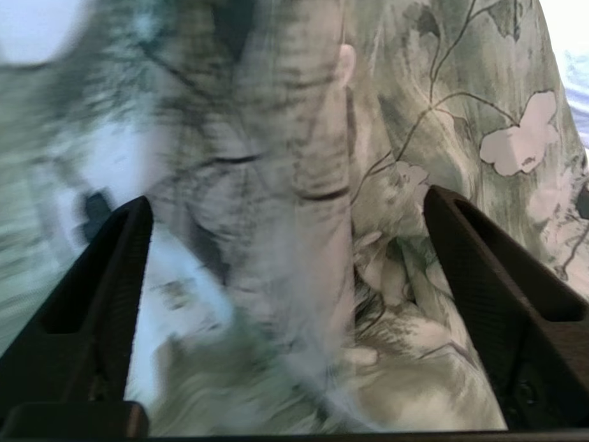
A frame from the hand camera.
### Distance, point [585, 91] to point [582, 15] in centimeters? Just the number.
13

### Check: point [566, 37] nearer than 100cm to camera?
yes

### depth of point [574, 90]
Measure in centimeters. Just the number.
80

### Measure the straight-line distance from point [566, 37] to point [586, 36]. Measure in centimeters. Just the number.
3

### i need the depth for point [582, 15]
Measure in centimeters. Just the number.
77

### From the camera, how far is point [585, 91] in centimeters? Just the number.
79

